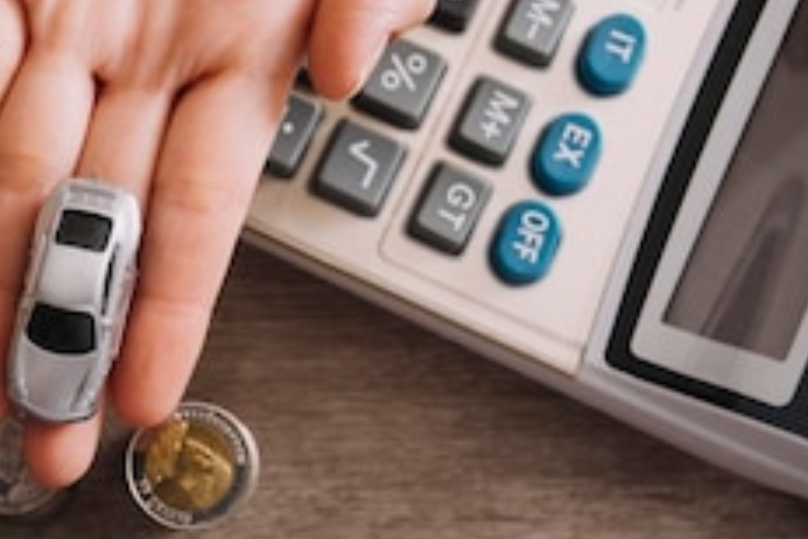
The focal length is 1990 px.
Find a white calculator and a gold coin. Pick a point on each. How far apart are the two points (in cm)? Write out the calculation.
White calculator: pixel (711, 68), depth ≈ 37.0 cm
Gold coin: pixel (194, 467), depth ≈ 38.2 cm
Difference across the image ≈ 12.2 cm
Depth difference = 38.2 − 37.0 = 1.2 cm
Distance = √(difference across the image² + depth difference²) = √(12.2² + 1.2²) = 12.3 cm
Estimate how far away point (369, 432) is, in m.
0.388
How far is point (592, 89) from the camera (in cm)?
37.0
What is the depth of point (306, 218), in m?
0.369
